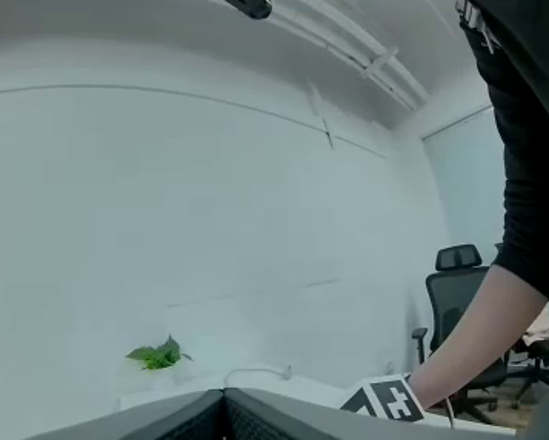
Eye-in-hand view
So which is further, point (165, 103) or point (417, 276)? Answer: point (417, 276)
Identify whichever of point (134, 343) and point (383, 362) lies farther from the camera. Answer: point (383, 362)
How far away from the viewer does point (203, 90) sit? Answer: 1.33m
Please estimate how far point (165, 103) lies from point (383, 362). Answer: 2.21m
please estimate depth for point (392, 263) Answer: 1.93m
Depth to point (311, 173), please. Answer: 1.61m
